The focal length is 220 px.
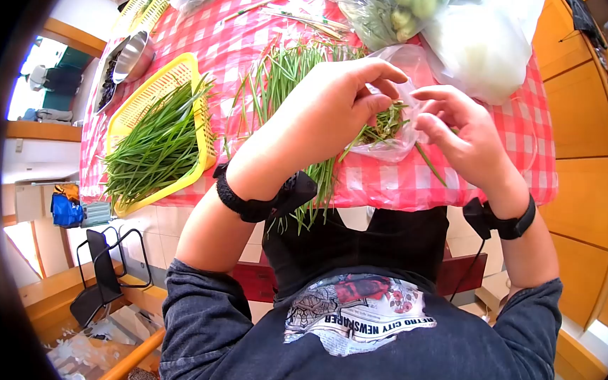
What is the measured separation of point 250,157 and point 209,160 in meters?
0.200

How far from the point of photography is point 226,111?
1.216 feet

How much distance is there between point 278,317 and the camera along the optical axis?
10.55 inches

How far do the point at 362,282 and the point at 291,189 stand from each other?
219mm

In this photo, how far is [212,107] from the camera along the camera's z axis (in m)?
0.377

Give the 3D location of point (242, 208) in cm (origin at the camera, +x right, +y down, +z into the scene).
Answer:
(-6.2, 1.8, 21.1)

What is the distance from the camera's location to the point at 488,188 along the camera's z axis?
178 millimetres

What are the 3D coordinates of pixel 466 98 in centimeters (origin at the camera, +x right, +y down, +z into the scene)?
(16.0, -9.4, 16.0)

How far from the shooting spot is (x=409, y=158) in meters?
0.319

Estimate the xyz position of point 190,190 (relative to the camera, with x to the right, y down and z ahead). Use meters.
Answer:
(-0.233, 0.001, 0.402)

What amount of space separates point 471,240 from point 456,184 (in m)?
0.994

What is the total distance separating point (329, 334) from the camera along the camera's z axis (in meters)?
0.222

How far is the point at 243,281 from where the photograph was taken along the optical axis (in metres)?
0.689

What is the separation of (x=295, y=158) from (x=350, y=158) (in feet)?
0.577

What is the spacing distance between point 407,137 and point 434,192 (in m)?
0.104

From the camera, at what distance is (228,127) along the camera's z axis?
37.4cm

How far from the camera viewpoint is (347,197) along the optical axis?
33.9cm
